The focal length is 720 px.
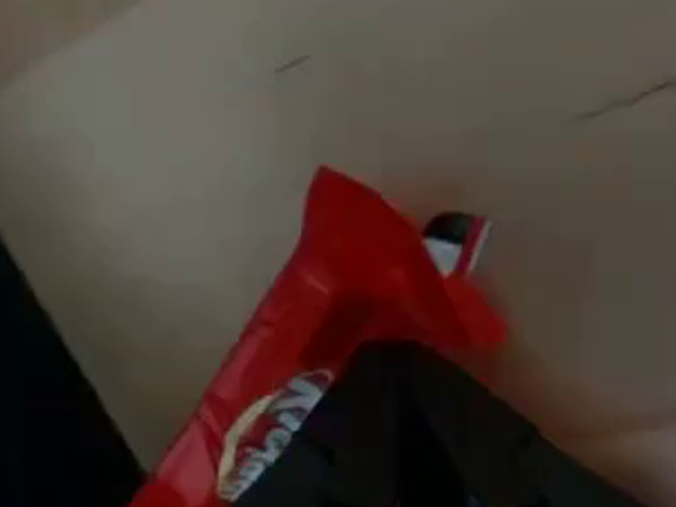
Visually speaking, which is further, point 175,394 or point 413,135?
point 175,394

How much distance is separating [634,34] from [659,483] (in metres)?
0.068

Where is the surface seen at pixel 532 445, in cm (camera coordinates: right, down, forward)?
(1.9, 1.9, 7.2)

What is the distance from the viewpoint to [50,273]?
126mm

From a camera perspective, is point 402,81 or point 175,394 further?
point 175,394

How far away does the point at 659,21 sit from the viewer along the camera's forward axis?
0.287 feet

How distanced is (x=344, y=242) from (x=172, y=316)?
0.040 meters

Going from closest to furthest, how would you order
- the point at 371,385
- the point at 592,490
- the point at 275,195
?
the point at 592,490, the point at 371,385, the point at 275,195

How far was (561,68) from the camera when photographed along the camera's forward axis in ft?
0.302

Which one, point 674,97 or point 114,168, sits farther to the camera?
point 114,168

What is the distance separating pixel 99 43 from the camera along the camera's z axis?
10.6 cm

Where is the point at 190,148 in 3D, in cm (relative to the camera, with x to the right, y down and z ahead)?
(-2.3, -1.6, 11.0)

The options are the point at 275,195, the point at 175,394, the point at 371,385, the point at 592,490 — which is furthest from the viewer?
the point at 175,394

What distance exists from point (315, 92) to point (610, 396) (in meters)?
0.062

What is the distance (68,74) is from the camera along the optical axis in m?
0.110

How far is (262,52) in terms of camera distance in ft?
0.331

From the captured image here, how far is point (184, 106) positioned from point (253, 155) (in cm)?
1.3

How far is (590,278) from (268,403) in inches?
1.93

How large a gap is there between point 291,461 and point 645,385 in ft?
0.204

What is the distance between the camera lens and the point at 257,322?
0.343 feet

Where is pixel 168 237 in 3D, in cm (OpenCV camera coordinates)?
(-2.8, -0.3, 11.7)

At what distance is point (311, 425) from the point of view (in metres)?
0.077

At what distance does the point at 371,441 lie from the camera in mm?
73
